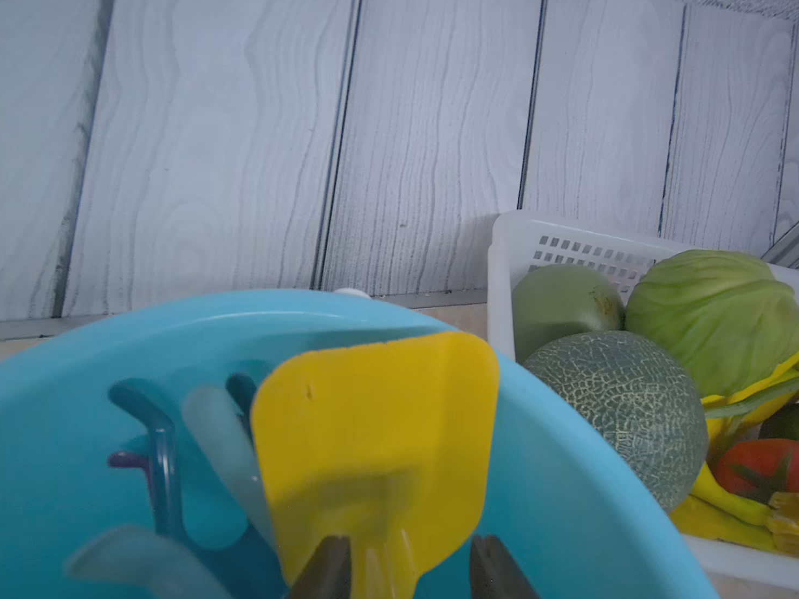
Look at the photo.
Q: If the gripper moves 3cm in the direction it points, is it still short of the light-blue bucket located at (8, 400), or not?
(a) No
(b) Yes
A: a
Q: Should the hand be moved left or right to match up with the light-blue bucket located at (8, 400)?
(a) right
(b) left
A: b
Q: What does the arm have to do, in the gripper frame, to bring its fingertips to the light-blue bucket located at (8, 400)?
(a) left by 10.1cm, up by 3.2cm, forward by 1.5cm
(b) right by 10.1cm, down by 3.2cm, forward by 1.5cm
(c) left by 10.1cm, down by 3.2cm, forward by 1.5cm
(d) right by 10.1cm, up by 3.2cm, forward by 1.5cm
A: a
